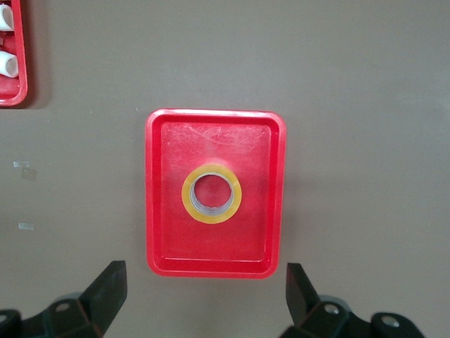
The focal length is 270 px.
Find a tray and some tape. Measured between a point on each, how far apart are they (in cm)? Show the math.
Tray: at (169, 239), depth ≈ 56.8 cm
Tape: at (188, 198), depth ≈ 50.5 cm
Offset in the image plane ≈ 10.3 cm
Depth offset = 56.8 − 50.5 = 6.3 cm
Distance = √(offset in the image plane² + depth offset²) = √(10.3² + 6.3²) = 12.1 cm
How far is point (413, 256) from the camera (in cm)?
57.2
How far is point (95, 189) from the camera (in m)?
0.556
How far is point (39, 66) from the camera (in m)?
0.522
